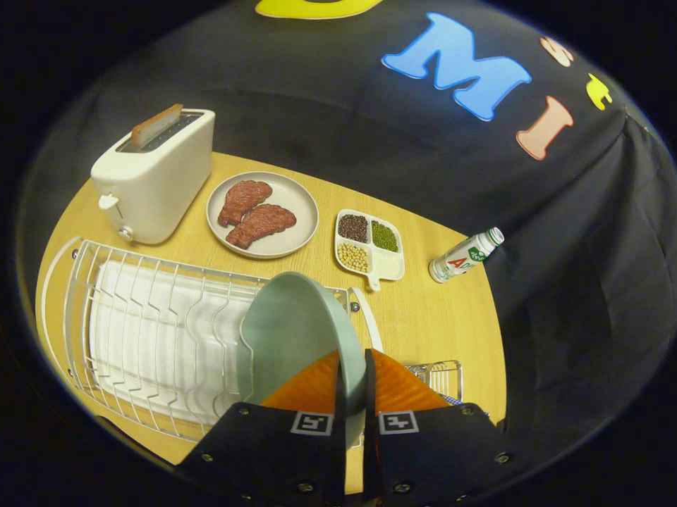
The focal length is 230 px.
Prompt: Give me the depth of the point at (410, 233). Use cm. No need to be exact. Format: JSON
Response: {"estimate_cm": 58}

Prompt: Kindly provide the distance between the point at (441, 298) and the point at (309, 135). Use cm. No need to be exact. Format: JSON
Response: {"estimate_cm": 56}

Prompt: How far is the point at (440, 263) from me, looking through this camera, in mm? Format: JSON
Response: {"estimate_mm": 489}

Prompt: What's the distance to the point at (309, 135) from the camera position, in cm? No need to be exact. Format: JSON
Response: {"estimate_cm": 51}

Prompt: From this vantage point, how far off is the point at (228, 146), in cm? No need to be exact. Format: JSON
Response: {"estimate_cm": 51}

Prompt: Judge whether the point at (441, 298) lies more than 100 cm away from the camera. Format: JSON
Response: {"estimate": false}

